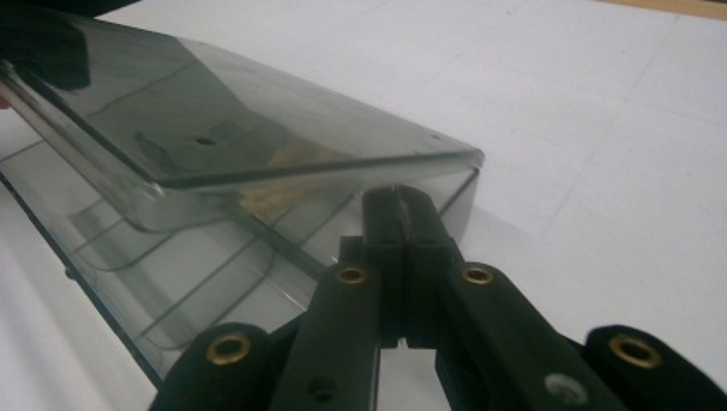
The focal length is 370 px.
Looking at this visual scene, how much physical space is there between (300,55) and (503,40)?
168 mm

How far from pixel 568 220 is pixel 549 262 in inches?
1.12

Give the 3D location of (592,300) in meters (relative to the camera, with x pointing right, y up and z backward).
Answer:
(0.092, -0.038, -0.148)

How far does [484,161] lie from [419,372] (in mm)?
122

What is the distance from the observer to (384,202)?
9.8 cm

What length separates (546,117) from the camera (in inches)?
9.06

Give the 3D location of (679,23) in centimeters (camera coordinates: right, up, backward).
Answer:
(25.6, 14.7, -29.9)

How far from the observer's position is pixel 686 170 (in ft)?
0.627

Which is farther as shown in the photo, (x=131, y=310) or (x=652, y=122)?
(x=652, y=122)

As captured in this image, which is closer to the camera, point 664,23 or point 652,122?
point 652,122

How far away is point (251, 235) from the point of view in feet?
0.600

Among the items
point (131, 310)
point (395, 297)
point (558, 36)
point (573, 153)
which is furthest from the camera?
point (558, 36)

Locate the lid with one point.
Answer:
[258,110]

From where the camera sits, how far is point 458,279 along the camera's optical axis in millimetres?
70

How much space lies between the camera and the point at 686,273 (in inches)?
6.02

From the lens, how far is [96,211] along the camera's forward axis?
20.5 cm

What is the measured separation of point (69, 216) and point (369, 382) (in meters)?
0.225

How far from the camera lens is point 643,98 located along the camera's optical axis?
0.236 m
